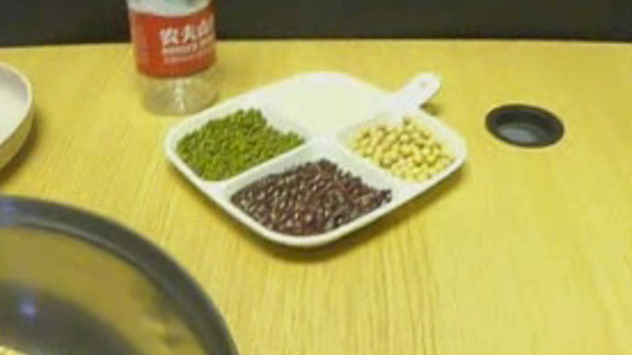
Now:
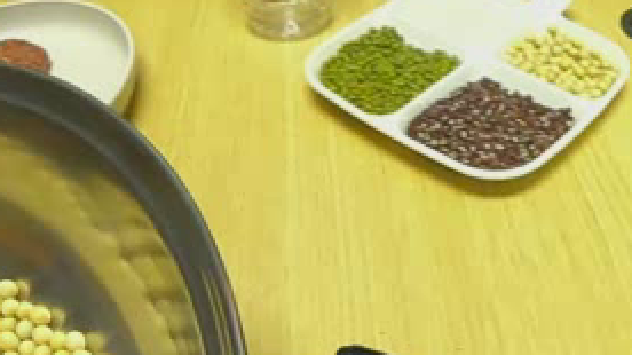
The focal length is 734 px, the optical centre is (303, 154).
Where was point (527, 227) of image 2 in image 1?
[318, 291]
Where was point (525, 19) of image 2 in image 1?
[383, 108]
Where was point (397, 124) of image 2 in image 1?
[224, 192]
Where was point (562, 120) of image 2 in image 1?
[379, 199]
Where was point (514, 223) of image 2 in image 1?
[306, 286]
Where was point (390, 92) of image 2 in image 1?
[232, 164]
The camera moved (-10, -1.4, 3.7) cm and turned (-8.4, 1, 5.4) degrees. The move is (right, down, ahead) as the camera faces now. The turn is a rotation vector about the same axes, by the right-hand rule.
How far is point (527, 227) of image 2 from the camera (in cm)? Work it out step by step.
In image 1: (318, 291)
Lens distortion: too large to triangulate
Depth ≈ 33.1 cm
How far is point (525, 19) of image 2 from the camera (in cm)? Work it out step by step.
In image 1: (383, 108)
Lens distortion: too large to triangulate
Depth ≈ 43.2 cm
